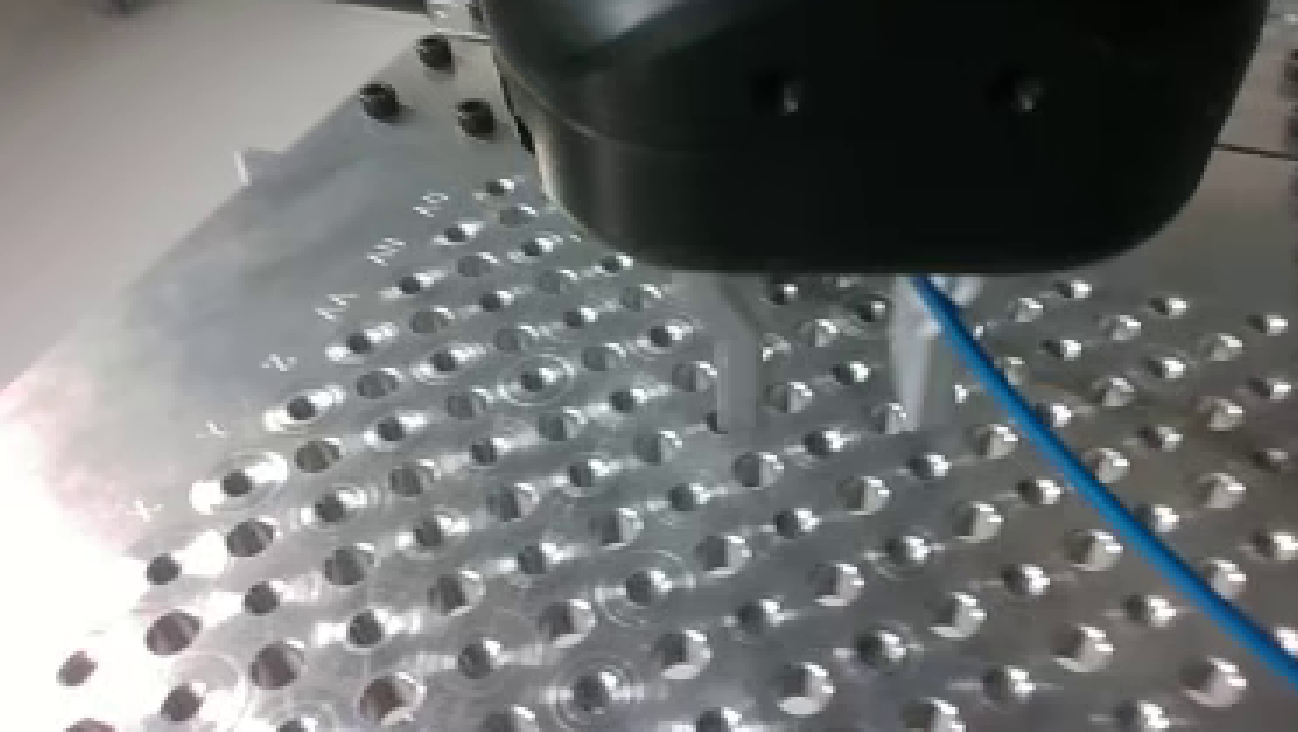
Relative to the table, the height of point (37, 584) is 0.0 cm.
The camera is 15.1 cm above the table.
